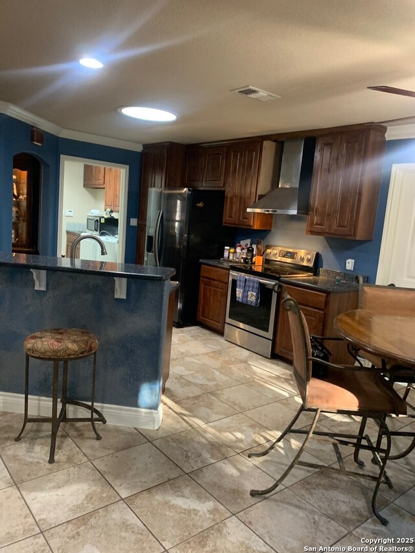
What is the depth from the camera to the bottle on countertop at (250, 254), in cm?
489.8
